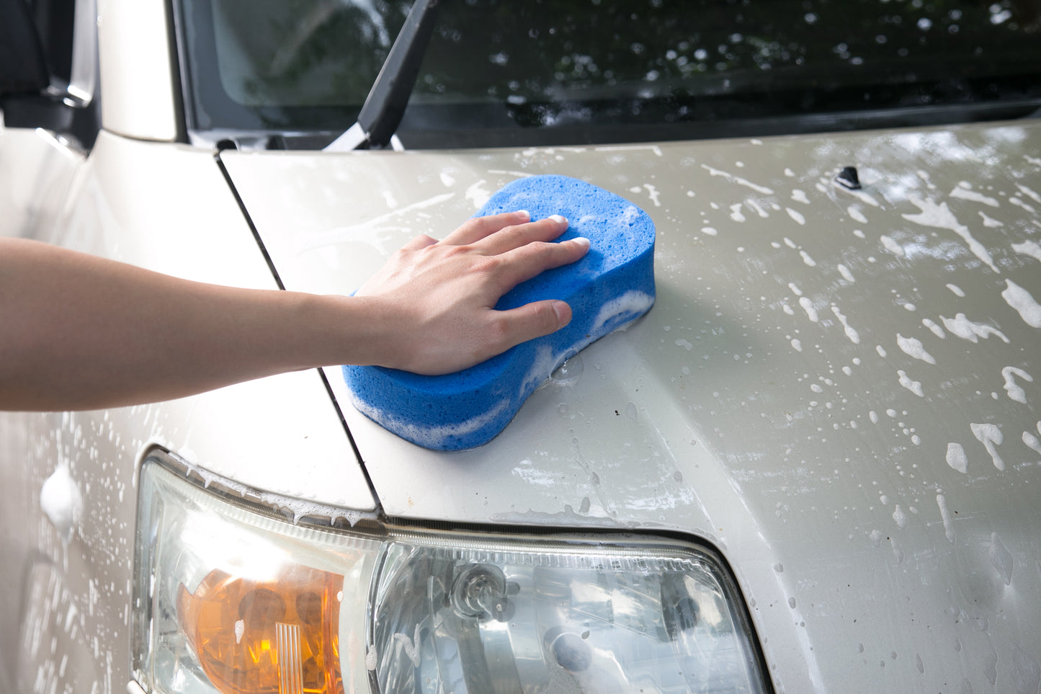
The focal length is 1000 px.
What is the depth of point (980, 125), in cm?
83.4
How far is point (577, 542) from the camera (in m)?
0.564
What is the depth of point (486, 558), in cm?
56.4
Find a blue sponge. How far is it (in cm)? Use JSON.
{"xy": [533, 359], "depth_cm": 61.9}
